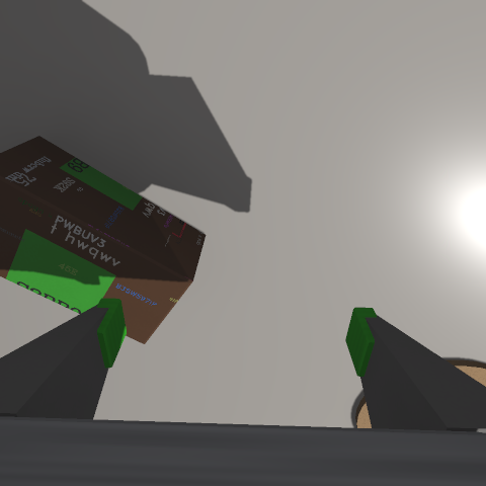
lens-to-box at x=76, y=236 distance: 4.4 inches
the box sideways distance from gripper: 2.0 inches to the left
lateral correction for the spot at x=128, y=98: left
